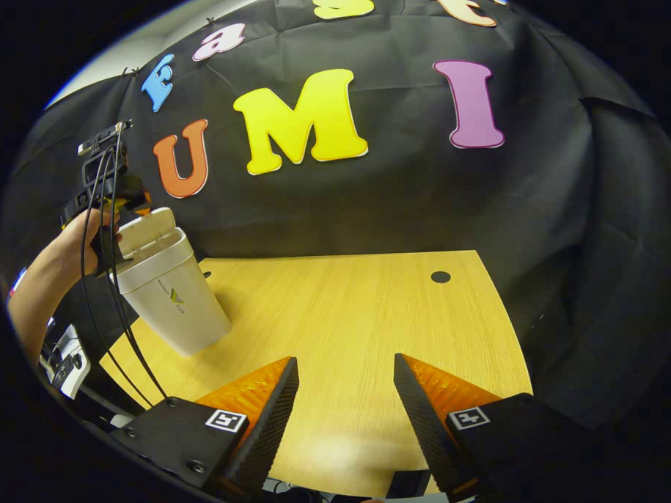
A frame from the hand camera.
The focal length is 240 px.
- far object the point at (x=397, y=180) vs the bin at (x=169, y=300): the point at (x=397, y=180)
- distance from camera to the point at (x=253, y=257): 828 millimeters
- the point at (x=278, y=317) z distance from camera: 536 millimeters
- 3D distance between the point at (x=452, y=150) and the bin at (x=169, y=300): 744 millimeters
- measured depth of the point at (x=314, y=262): 754 millimeters
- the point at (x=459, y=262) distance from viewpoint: 609 millimeters
